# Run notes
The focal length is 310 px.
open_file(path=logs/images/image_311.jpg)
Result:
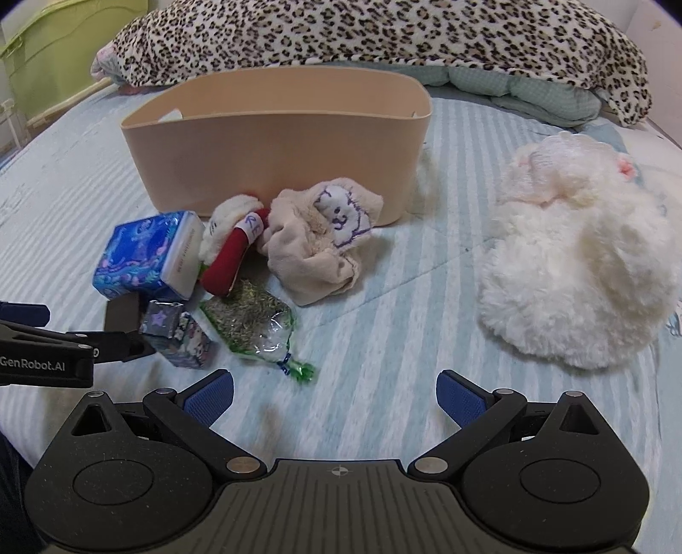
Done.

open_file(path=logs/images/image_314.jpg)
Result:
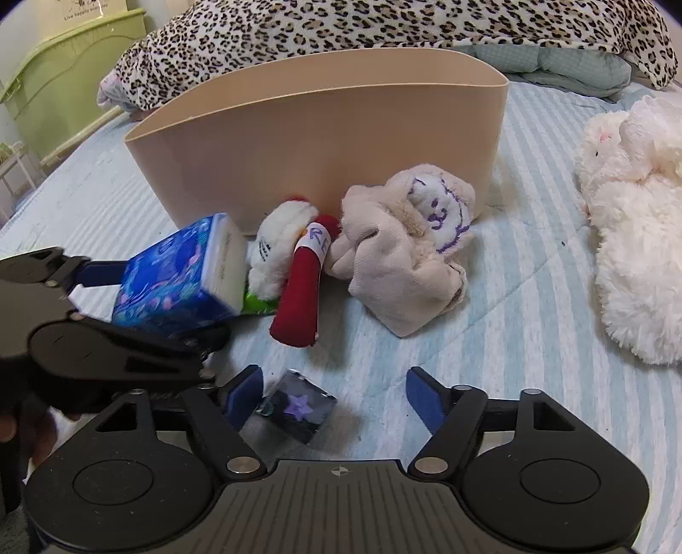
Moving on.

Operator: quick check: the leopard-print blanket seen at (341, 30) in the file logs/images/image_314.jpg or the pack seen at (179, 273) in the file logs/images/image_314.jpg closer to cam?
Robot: Going with the pack.
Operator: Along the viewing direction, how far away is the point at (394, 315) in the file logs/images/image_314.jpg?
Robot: I'd estimate 0.162 m.
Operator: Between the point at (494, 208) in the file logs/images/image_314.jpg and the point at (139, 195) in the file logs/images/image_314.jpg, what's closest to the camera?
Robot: The nearer one is the point at (494, 208) in the file logs/images/image_314.jpg.
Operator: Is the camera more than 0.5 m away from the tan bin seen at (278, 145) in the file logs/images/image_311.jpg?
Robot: No.
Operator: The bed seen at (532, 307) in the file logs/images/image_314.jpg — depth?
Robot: Its depth is about 0.172 m.
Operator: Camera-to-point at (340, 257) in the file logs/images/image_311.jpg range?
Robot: 0.218 m, roughly.
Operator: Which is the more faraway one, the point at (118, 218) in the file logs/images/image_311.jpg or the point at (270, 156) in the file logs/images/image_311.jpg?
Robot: The point at (118, 218) in the file logs/images/image_311.jpg, by depth.
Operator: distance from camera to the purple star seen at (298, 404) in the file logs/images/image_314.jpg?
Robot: About 0.140 m.
